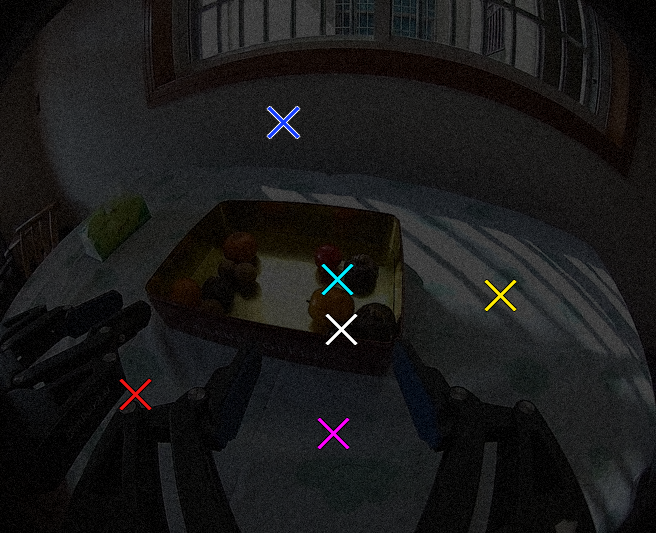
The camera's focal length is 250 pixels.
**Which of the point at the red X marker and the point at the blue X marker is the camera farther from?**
The point at the blue X marker.

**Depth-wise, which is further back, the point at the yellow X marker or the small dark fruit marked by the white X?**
The point at the yellow X marker.

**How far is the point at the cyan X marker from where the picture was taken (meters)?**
0.278 metres.

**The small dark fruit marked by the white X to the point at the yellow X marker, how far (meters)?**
0.211 metres.

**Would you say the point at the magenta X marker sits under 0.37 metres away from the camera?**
Yes.

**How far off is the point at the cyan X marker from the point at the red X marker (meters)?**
0.247 metres.

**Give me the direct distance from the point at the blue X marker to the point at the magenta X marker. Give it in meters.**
0.661 metres.

